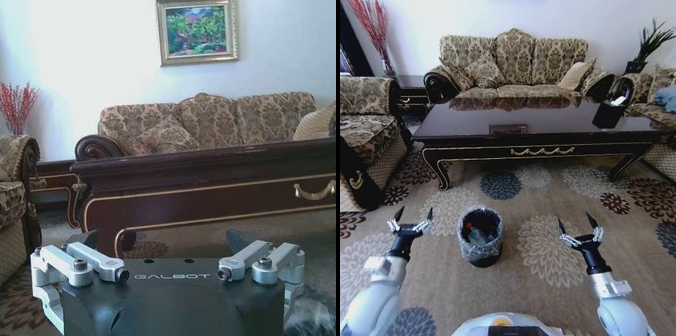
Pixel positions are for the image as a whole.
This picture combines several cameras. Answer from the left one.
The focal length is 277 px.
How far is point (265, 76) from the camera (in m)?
2.877
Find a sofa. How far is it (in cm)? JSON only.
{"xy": [211, 122], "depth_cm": 255.9}
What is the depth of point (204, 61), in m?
2.829
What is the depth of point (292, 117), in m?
2.562
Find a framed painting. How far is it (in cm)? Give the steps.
Position in the image: (197, 31)
Edges: (159, 32), (237, 29)
Span in pixels = √((237 − 159)² + (32 − 29)²) = 78 px
True span ≈ 80.5 cm
Distance from the camera = focal length × true span ÷ span in pixels = 277 × 80.5 ÷ 78 = 285.9 cm
